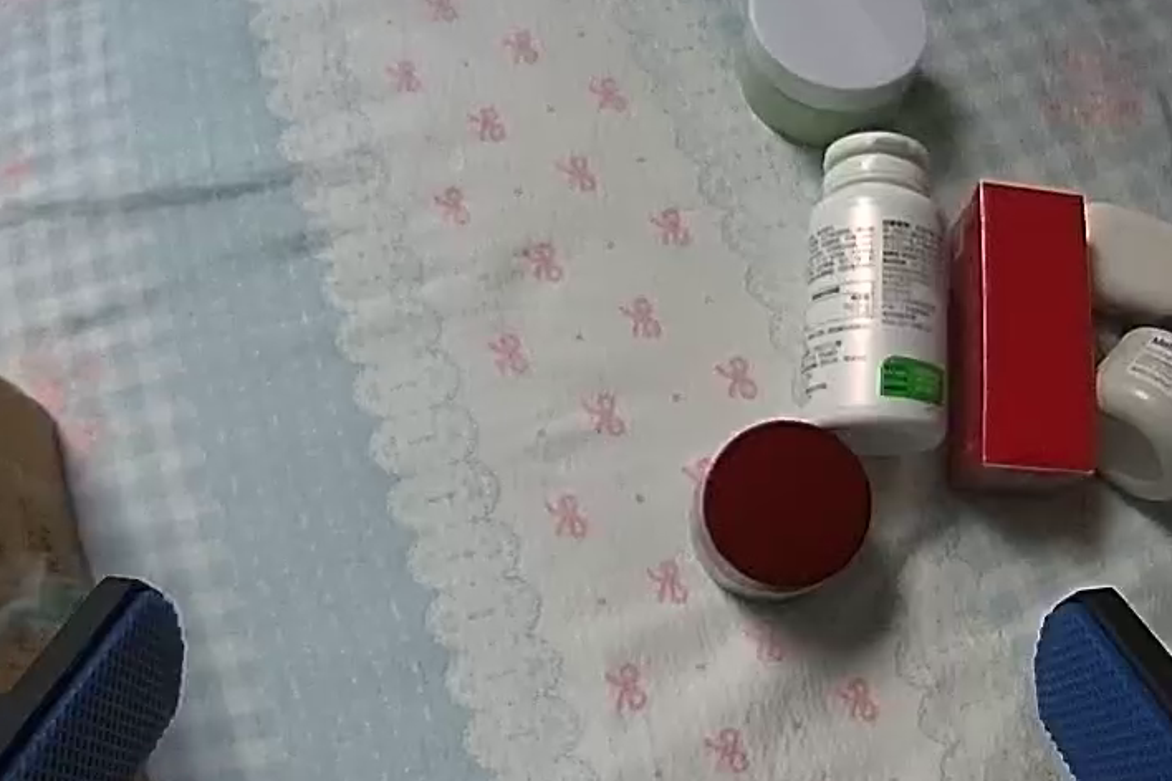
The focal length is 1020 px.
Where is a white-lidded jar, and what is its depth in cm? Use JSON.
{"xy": [874, 235], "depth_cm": 32.8}
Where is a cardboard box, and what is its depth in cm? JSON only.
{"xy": [1022, 257], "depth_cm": 33.5}
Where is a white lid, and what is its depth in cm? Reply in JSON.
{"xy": [838, 19], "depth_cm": 36.5}
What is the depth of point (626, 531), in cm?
33.7
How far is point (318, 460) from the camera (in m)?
0.34
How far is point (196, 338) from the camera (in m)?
0.36
